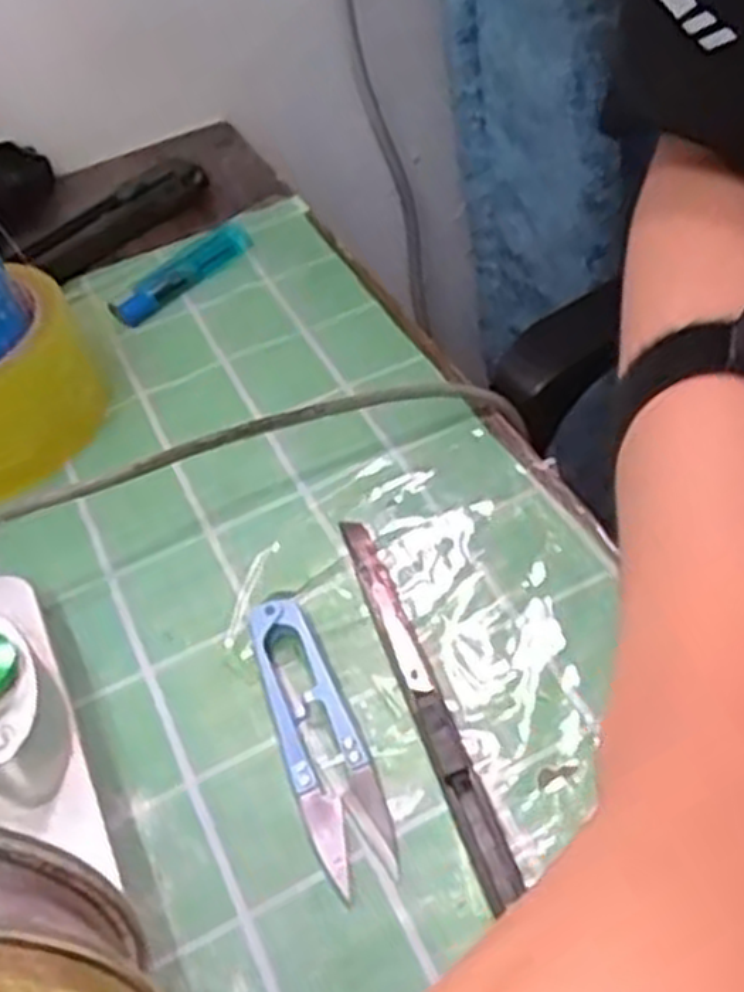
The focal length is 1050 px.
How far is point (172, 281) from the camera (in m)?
0.503
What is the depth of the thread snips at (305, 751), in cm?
32.4
